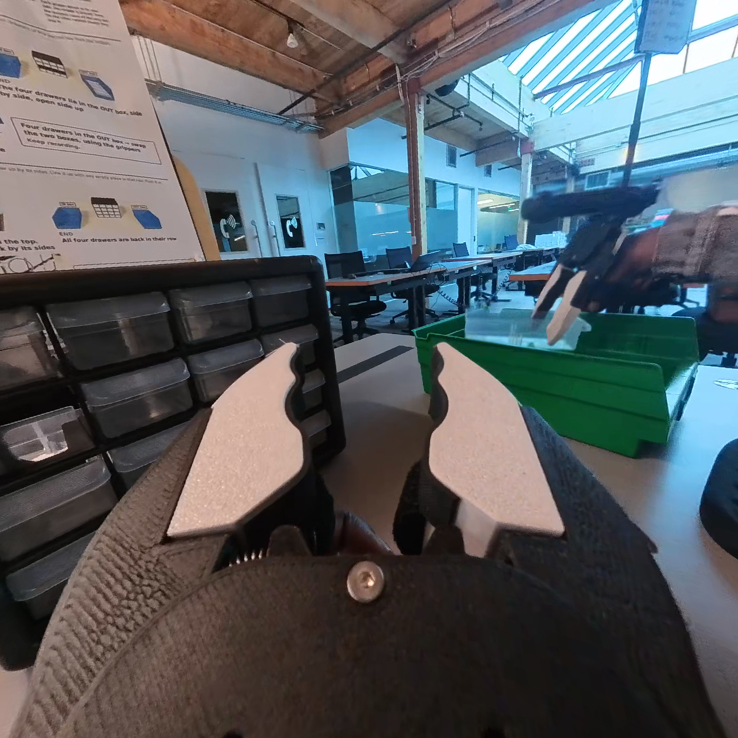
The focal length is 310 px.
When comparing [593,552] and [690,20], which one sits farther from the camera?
[690,20]

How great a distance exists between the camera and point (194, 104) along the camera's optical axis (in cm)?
387.3

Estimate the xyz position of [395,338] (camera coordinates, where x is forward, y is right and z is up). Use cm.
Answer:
(83.3, 7.1, 8.1)

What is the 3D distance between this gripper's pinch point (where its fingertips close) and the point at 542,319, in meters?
0.356

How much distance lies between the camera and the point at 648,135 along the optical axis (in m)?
4.861

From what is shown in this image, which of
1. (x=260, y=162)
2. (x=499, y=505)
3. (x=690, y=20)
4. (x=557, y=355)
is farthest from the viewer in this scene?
(x=260, y=162)

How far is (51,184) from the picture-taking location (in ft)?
1.083

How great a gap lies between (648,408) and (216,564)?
0.350m

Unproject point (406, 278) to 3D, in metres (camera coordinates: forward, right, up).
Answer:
(2.840, 0.347, 0.830)

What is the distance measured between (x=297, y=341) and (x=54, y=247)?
0.958 feet

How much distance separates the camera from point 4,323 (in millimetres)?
152

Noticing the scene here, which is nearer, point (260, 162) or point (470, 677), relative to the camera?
point (470, 677)

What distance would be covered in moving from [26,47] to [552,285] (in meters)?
0.649

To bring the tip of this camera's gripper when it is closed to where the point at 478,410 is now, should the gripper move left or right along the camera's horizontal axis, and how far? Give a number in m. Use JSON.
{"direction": "right", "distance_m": 0.032}

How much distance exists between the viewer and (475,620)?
4.5 centimetres

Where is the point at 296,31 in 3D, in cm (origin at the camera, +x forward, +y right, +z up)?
(360.7, -84.0, 393.4)

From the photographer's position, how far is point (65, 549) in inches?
7.32

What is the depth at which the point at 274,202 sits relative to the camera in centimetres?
487.6

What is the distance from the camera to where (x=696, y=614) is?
0.574 feet

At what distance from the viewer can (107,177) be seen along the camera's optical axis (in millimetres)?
362

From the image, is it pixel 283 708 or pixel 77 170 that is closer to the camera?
pixel 283 708

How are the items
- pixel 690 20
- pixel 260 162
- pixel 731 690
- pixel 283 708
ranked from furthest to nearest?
pixel 260 162 > pixel 690 20 > pixel 731 690 > pixel 283 708

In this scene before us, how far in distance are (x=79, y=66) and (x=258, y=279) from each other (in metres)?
0.378

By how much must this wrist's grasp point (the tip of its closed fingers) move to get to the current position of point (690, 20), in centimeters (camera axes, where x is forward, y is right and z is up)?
(110.7, 129.8, 139.8)

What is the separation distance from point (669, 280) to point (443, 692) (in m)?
0.433

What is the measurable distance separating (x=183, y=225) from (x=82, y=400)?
32.4cm

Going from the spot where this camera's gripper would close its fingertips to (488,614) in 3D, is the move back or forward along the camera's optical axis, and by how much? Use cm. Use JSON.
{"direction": "back", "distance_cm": 9.8}
